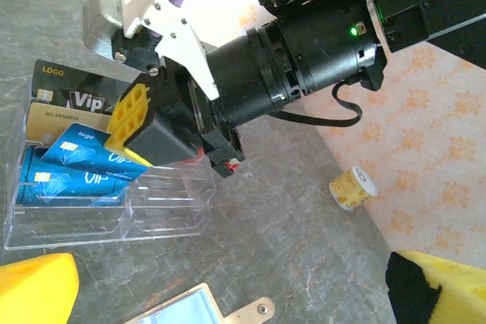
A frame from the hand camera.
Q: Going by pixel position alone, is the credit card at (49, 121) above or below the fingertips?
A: In the photo, the credit card at (49, 121) is above the fingertips.
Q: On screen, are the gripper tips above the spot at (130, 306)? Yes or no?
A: Yes.
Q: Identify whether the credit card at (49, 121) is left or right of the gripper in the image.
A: Easy: left.
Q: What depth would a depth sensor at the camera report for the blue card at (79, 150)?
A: Maybe 24.5cm.
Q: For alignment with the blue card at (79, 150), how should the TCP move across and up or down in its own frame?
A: Move 11.8cm left and 3.4cm down.
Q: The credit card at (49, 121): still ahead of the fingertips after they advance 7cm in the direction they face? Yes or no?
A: Yes
